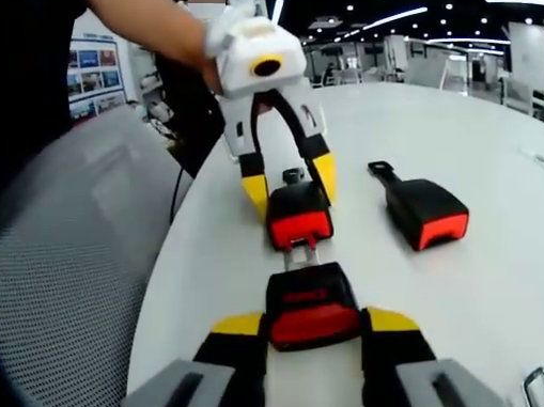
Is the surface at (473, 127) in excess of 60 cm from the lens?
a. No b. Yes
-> a
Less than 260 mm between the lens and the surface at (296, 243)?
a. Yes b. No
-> a
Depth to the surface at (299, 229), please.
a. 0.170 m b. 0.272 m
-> a
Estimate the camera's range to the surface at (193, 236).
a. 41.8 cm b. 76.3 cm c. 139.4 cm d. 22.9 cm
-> d
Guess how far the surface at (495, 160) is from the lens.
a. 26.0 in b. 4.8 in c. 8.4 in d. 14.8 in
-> c
